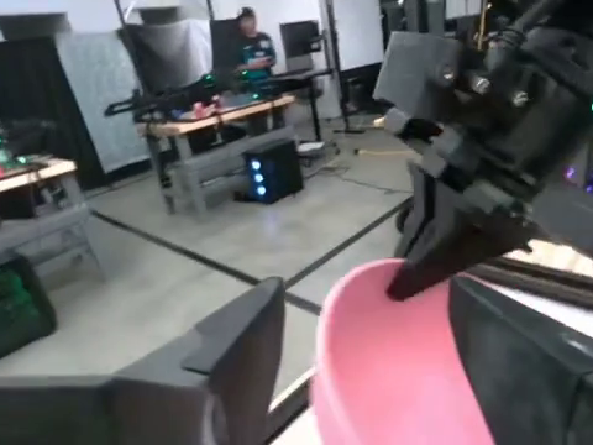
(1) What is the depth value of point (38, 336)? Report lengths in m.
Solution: 2.210
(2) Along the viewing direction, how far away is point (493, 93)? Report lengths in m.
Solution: 0.172
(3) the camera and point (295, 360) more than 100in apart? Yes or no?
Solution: no
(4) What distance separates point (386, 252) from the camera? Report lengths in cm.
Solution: 255.5
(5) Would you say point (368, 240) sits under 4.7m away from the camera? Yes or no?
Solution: yes
